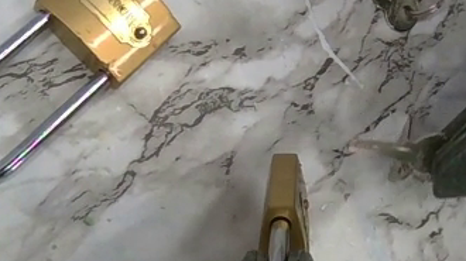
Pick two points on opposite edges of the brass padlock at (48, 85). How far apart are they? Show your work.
Physical size ≈ 2.4 cm
Edge pixels: (8, 39), (73, 113)
Apparent size = √((73 − 8)² + (113 − 39)²) = 98 px
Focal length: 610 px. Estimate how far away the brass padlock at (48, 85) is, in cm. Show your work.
Distance = focal length × physical size / apparent size = 610 × 2.4 / 98 = 14.9 cm
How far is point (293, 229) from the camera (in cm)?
15.4
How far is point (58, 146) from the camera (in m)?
0.165
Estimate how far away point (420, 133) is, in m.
0.229
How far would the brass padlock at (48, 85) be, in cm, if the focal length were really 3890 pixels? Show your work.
Distance = focal length × physical size / apparent size = 3890 × 2.4 / 98 = 95.3 cm
